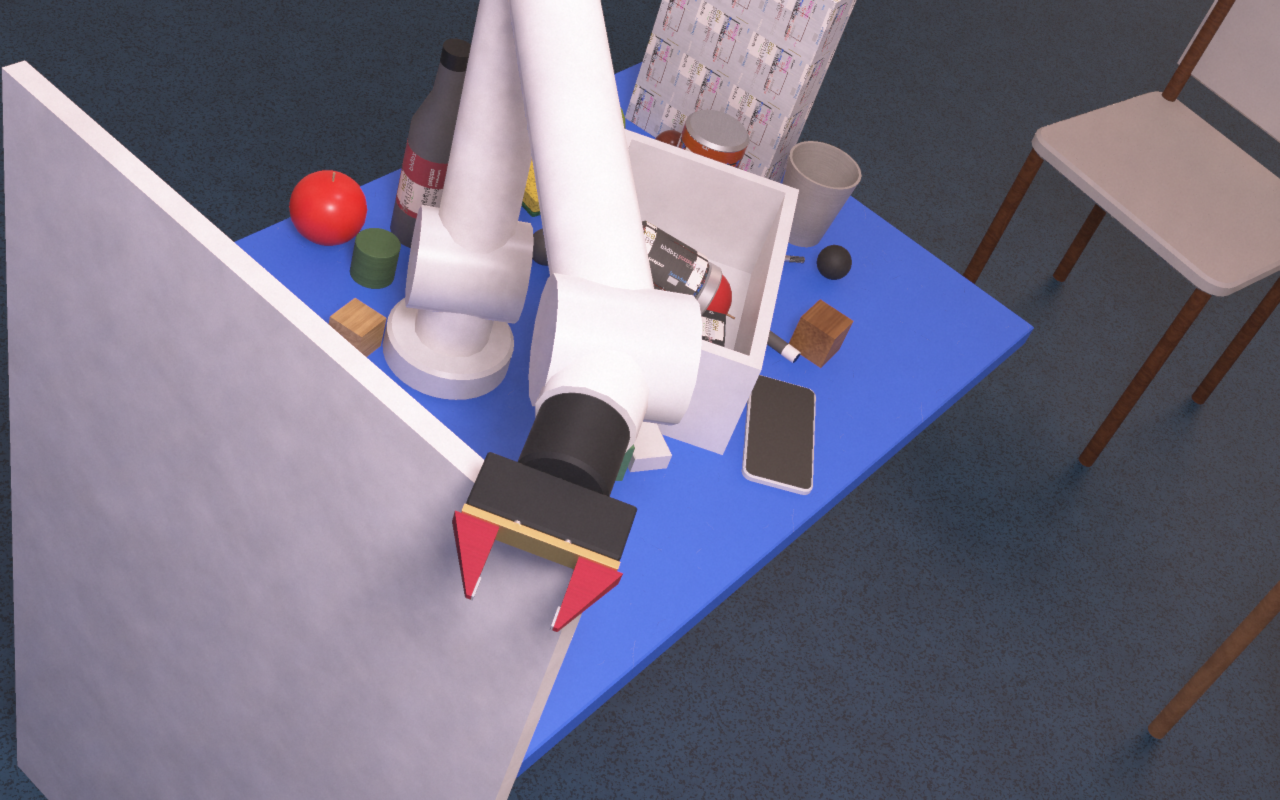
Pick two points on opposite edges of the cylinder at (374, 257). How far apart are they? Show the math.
Actual span ≈ 6.1 cm
Edge pixels: (369, 288), (380, 228)
Span in pixels = √((380 - 369)² + (288 - 228)²) = 61 px
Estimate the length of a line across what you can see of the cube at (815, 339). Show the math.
Actual span ≈ 5.9 cm
Edge pixels: (805, 356), (835, 309)
Span in pixels = √((835 - 805)² + (356 - 309)²) = 56 px
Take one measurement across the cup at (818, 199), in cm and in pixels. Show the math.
Actual span ≈ 7.4 cm
Edge pixels: (784, 176), (838, 212)
Span in pixels = √((838 - 784)² + (212 - 176)²) = 65 px
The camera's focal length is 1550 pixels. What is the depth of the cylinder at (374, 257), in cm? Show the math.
Distance = focal length × actual span / span in pixels = 1550 × 6.1 / 61 = 155.0 cm
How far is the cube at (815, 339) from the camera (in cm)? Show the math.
Distance = focal length × actual span / span in pixels = 1550 × 5.9 / 56 = 163.3 cm
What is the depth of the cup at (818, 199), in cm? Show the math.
Distance = focal length × actual span / span in pixels = 1550 × 7.4 / 65 = 176.5 cm
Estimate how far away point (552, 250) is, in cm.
111.6
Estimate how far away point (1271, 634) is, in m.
2.654
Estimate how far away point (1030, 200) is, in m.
3.406
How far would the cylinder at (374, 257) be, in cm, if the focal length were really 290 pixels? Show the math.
Distance = focal length × actual span / span in pixels = 290 × 6.1 / 61 = 29.0 cm
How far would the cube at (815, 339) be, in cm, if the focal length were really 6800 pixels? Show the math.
Distance = focal length × actual span / span in pixels = 6800 × 5.9 / 56 = 716.4 cm
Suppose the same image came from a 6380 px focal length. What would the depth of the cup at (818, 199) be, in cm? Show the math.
Distance = focal length × actual span / span in pixels = 6380 × 7.4 / 65 = 726.3 cm
